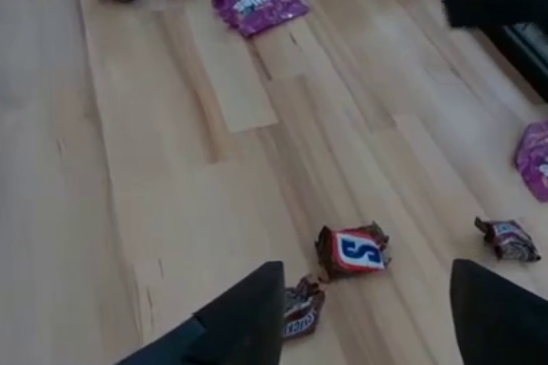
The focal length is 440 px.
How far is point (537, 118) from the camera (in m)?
0.395
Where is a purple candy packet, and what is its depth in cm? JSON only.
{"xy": [254, 4], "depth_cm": 43.1}
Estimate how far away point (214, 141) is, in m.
0.341
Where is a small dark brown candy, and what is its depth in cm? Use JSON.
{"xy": [507, 238], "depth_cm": 29.0}
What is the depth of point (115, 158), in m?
0.322
